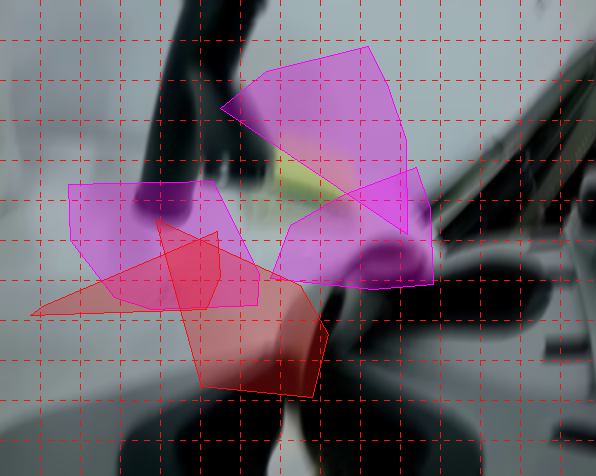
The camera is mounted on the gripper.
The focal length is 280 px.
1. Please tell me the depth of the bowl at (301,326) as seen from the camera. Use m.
Looks like 0.102 m.
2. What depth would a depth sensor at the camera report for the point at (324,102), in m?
Estimated at 0.291 m.
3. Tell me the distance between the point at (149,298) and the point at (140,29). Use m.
Best guess: 0.208 m.
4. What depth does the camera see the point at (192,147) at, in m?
0.161 m from the camera.
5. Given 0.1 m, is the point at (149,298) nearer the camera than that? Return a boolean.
false
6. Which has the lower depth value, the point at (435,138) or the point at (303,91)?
The point at (303,91), it seems.
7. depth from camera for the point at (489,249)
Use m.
0.121 m, roughly.
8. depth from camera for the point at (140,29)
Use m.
About 0.168 m.
